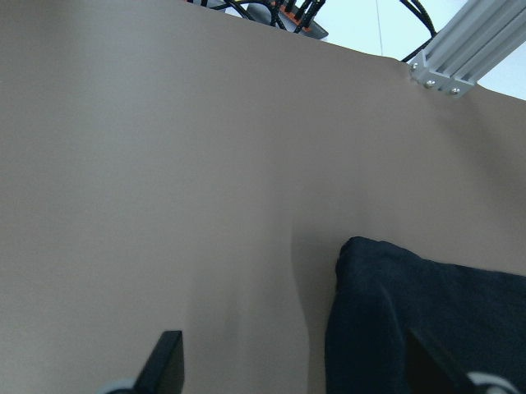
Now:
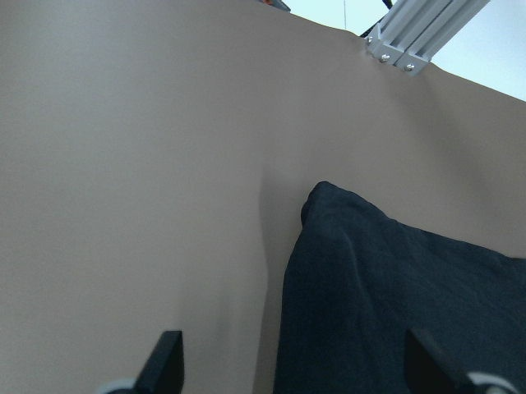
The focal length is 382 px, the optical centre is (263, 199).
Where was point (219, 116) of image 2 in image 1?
[274, 159]
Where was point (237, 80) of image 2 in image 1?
[288, 120]
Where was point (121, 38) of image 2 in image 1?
[175, 88]
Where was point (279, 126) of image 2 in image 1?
[332, 165]
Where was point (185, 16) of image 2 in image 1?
[233, 59]
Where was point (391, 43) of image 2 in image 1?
[437, 69]
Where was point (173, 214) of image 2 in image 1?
[240, 266]
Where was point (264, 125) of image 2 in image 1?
[317, 165]
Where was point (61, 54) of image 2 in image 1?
[122, 110]
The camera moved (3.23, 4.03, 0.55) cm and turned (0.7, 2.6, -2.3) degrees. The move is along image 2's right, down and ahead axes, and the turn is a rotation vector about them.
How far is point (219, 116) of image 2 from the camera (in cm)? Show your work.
In image 1: (274, 159)
Lens distortion: small
Corrected for the turn = (274, 159) rotated by (-0.7, -2.6, 2.3) degrees = (258, 164)
Disparity in y = 164 - 116 = 48 px
Pixels from centre = 164 - 199 = -35 px
Depth = (focal length * move down - pixels from centre * move ahead) / disparity = (382 * 4.03 - (-35) * 0.55) / 48 = (1539.46 - (-19.25)) / 48 = 1558.71 / 48 = 32.5 cm
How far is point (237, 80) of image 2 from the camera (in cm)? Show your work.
In image 1: (288, 120)
Lens distortion: small
Corrected for the turn = (288, 120) rotated by (-0.7, -2.6, 2.3) degrees = (274, 126)
Disparity in y = 126 - 80 = 46 px
Pixels from centre = 126 - 199 = -73 px
Depth = (focal length * move down - pixels from centre * move ahead) / disparity = (382 * 4.03 - (-73) * 0.55) / 46 = (1539.46 - (-40.15)) / 46 = 1579.61 / 46 = 34.3 cm
